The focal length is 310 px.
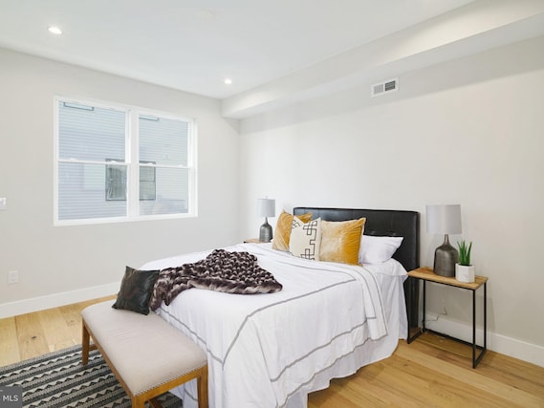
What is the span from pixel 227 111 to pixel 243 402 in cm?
411

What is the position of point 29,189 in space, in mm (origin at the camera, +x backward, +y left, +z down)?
(-3277, 2619, -154)

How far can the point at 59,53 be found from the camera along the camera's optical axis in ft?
10.5

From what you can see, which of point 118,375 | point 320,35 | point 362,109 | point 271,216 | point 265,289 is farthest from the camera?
point 271,216

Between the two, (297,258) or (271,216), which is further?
(271,216)

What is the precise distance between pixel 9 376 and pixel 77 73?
10.2ft

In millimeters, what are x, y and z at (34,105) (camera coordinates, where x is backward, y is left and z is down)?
(-3296, 2570, -1067)

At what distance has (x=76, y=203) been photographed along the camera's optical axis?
3686mm

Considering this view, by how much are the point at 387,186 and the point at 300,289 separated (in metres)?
1.78

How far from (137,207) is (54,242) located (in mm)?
1020

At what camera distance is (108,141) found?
3933mm

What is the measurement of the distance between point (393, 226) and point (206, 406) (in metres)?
2.35

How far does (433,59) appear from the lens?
286 cm

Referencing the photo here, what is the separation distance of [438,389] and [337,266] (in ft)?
3.45

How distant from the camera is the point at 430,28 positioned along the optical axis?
2629 mm

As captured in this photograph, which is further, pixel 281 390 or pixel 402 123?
pixel 402 123

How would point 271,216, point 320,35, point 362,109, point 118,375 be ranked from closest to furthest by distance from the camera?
point 118,375
point 320,35
point 362,109
point 271,216

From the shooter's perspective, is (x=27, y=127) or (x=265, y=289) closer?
(x=265, y=289)

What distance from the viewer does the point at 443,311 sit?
2.97m

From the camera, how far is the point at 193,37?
291 cm

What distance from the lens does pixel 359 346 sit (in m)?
2.26

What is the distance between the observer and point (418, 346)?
2744 mm

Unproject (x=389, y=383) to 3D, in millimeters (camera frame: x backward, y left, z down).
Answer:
(-2198, -817, 1251)
